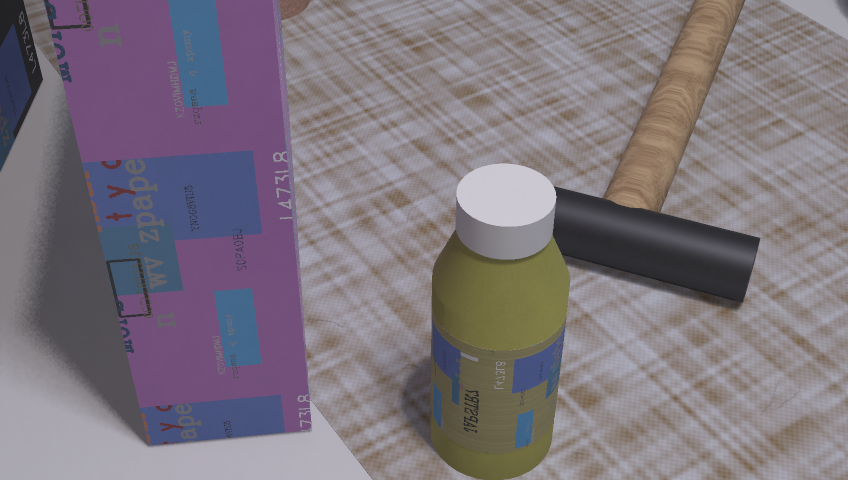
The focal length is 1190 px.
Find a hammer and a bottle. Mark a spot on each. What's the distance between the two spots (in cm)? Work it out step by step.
Hammer: at (650, 174), depth ≈ 50.4 cm
Bottle: at (498, 325), depth ≈ 36.4 cm
Difference in the image plane ≈ 9.1 cm
Depth difference = 50.4 - 36.4 = 14.0 cm
Distance = sqrt(difference in the image plane^2 + depth difference^2) = sqrt(9.1^2 + 14.0^2) = 16.7 cm
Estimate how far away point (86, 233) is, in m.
0.51
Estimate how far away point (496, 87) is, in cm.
59.6
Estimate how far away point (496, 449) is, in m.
0.40
